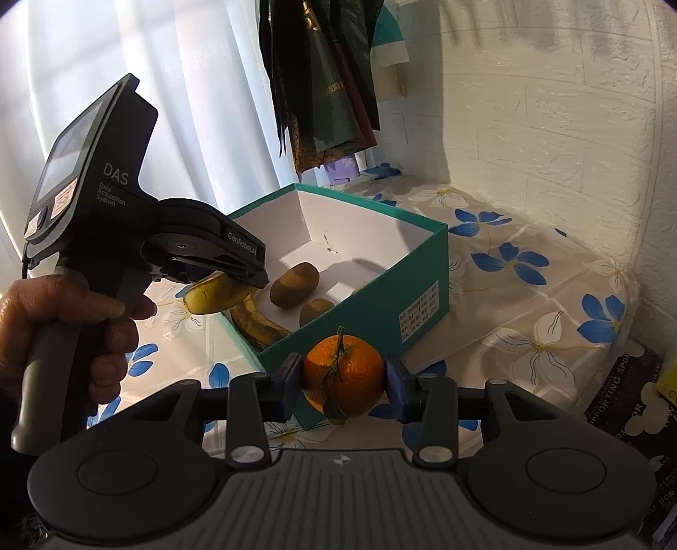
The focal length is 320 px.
How far off is point (321,156) from whoever took this picture? Round it. 55 centimeters
How far back from the lens is point (493,410)? Round it. 7 centimeters
Could you tell me how far apart point (321,156) and point (243,201) really are? Round it. 25 centimeters
distance camera point (243,201)
Round it. 71 centimeters
